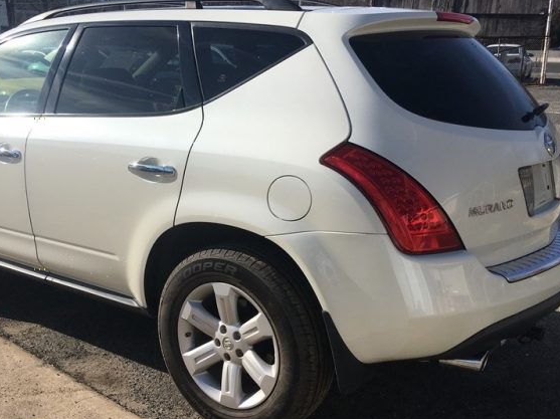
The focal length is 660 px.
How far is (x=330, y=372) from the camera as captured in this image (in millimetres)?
2609

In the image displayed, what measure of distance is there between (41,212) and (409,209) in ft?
6.33

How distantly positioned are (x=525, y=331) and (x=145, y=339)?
6.79 ft

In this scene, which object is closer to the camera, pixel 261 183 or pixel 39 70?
pixel 261 183

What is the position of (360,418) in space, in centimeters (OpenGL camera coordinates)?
(36, -95, -303)

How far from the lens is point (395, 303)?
7.74 ft

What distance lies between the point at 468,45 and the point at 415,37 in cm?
35

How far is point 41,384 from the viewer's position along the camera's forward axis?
3176 mm

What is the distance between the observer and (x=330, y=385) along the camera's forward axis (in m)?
2.64

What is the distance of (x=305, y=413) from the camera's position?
8.66 ft

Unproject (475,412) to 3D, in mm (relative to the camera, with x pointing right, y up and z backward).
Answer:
(896, -936, -3099)

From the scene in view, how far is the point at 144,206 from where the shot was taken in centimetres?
290

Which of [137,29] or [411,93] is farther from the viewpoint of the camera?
[137,29]

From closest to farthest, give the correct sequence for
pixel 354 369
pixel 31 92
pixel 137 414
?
pixel 354 369 → pixel 137 414 → pixel 31 92

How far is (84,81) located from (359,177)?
1663 mm

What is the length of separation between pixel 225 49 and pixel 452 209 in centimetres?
121

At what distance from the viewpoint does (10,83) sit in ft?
12.0

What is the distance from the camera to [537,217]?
9.29 feet

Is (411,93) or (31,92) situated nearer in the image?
(411,93)

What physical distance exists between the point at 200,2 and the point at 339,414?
6.76ft

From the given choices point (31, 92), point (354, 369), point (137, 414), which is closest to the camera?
point (354, 369)

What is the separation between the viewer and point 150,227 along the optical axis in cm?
289

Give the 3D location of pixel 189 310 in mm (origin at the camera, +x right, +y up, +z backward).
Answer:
(-390, -438, -2822)
